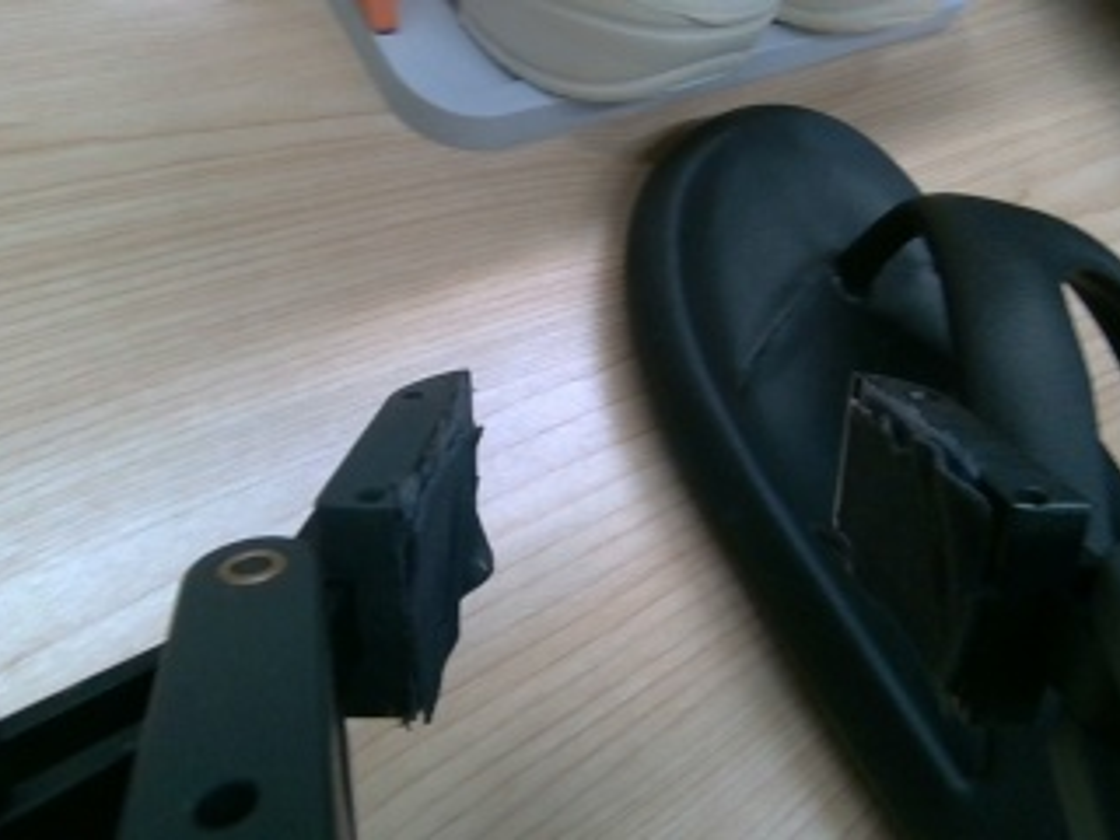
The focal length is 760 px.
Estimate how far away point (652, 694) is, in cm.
16.2
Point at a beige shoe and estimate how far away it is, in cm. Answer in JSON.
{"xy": [603, 50], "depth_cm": 18.1}
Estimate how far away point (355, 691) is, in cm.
7.7
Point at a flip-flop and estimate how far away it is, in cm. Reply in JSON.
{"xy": [817, 274], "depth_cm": 20.1}
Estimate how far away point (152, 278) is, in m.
0.160
